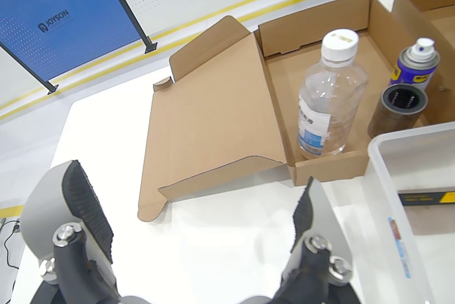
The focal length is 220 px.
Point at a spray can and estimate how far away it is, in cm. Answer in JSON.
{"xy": [416, 65], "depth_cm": 25.0}
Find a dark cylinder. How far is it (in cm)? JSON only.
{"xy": [398, 114], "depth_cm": 25.7}
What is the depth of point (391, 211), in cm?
20.2
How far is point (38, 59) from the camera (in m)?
2.440
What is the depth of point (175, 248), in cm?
35.7
